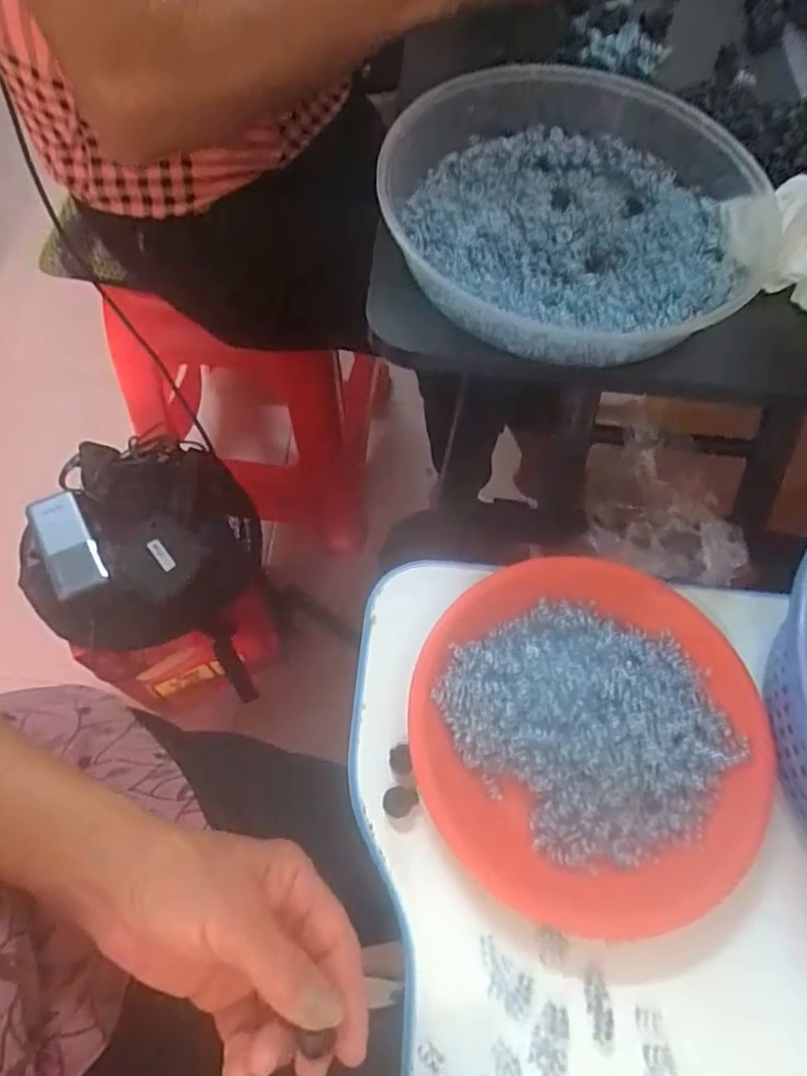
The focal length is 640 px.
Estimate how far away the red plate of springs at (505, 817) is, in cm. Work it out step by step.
Edge pixels: (589, 557), (589, 939)
Real size ≈ 21.1 cm
Apparent size = 939 - 557 = 382 px
Distance = focal length * real size / apparent size = 640 * 21.1 / 382 = 35.4 cm
